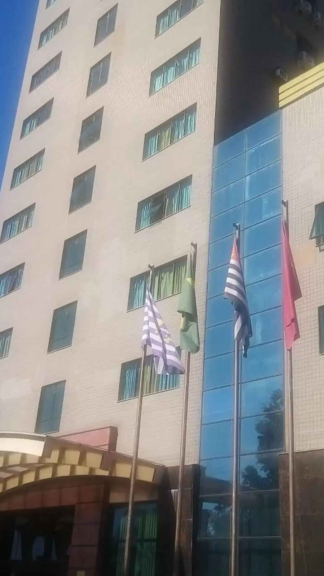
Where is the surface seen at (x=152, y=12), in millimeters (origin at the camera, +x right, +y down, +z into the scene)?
(-470, -13032, 32921)

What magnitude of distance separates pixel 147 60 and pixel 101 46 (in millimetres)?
5215

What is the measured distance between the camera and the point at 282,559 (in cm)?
1747

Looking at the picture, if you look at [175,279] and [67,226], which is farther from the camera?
[67,226]

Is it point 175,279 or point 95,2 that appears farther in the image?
point 95,2

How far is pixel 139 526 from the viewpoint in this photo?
21.9 meters

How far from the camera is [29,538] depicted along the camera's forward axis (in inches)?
1067

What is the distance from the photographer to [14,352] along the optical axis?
100ft

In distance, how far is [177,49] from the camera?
98.3 feet

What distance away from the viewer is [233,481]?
16229mm

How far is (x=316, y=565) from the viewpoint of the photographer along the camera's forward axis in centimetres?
1663

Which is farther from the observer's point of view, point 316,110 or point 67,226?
point 67,226

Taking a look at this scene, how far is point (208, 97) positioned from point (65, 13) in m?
18.0

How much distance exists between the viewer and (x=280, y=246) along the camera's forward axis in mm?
21350

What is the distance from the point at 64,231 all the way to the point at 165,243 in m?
7.21

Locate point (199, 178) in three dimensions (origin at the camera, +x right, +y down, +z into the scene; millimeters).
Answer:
(1338, -3960, 25410)

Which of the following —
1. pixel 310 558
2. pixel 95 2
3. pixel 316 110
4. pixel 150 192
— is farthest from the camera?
pixel 95 2

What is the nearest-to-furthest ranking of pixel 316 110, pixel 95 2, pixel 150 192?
pixel 316 110 < pixel 150 192 < pixel 95 2

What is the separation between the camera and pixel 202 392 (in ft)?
70.9

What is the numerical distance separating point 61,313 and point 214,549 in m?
12.7

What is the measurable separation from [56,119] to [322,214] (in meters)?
19.8

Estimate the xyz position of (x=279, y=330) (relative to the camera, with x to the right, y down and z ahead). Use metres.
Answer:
(3.31, 1.19, 20.12)

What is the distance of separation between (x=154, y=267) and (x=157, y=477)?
7433mm
